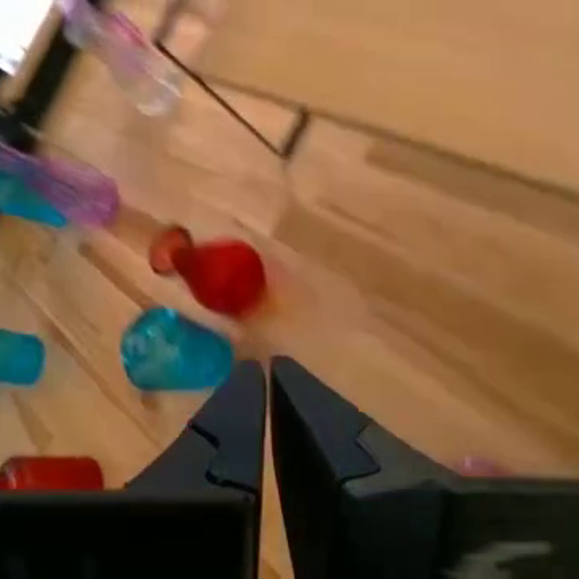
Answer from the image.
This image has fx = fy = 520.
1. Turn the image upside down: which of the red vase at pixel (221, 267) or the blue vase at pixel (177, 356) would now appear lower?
the red vase
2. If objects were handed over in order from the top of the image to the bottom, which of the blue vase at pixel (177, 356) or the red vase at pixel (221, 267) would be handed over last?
the blue vase
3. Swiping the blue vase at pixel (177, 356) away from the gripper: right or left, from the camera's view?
left
